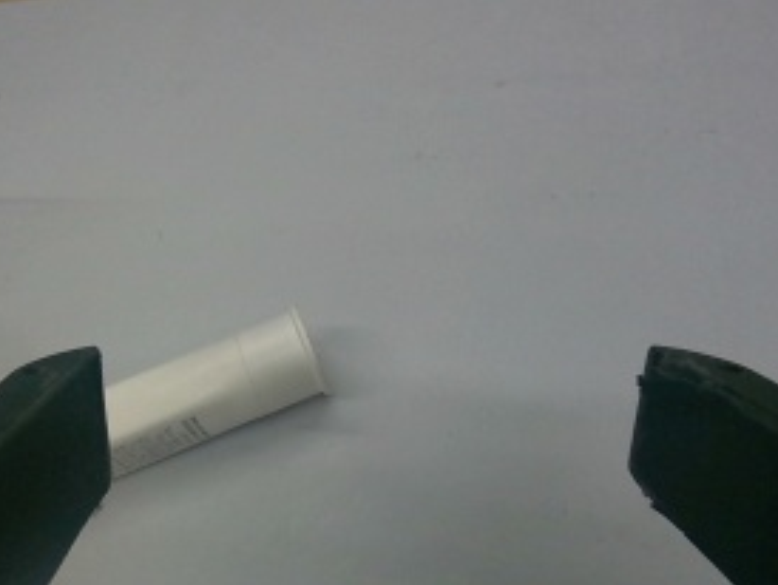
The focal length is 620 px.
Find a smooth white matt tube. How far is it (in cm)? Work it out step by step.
Position in the image: (208, 393)
Edges: (188, 352), (222, 434)
Size in pixels = √((222 − 188)² + (434 − 352)²) = 89 px
Physical size ≈ 2.4 cm
Depth = focal length × physical size ÷ size in pixels = 620 × 2.4 ÷ 89 = 16.7 cm
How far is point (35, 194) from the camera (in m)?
0.27
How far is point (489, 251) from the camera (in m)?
0.20
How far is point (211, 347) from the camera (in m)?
0.17
